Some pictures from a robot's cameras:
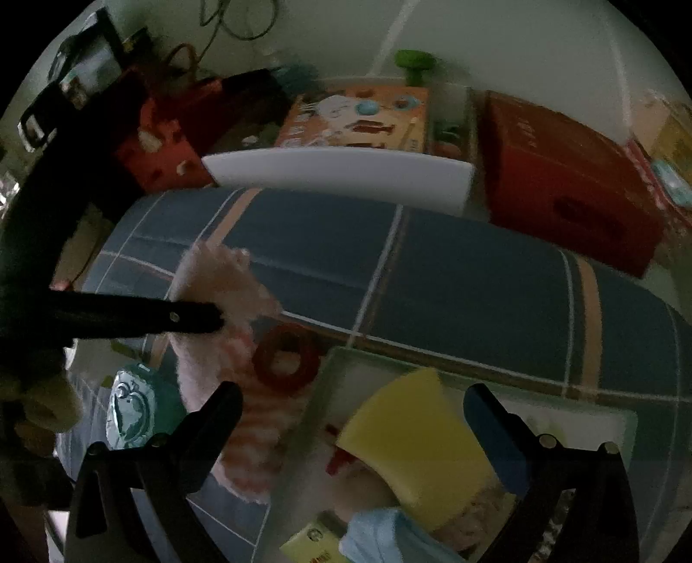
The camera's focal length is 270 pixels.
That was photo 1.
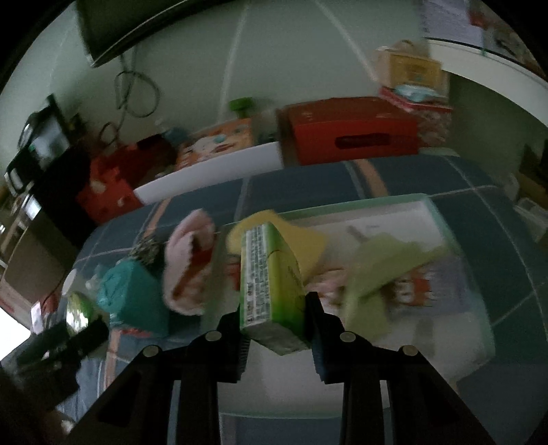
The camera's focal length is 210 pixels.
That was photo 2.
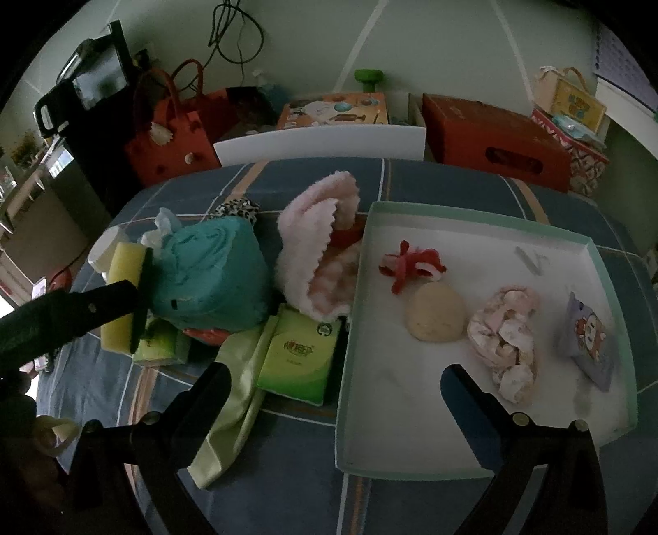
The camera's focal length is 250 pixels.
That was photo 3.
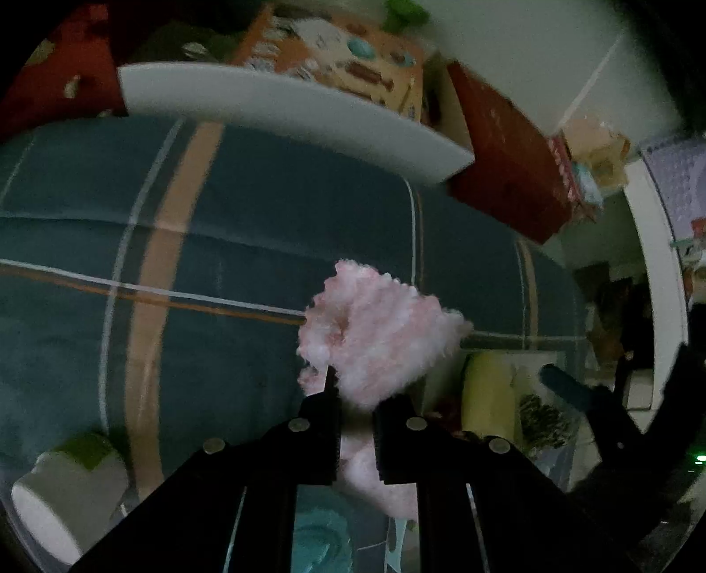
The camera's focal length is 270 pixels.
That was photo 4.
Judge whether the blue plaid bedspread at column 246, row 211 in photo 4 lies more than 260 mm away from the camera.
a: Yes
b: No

b

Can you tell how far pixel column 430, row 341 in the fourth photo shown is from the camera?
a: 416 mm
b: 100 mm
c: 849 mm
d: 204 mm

b

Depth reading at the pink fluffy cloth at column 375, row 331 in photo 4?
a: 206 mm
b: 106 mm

b

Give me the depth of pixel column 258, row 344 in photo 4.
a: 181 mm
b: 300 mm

a

